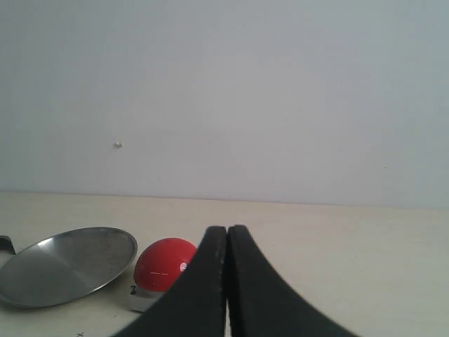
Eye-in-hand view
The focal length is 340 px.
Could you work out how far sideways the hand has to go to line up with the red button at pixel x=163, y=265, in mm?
Left: 75 millimeters.

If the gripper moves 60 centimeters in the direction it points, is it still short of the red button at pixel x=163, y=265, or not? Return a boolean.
False

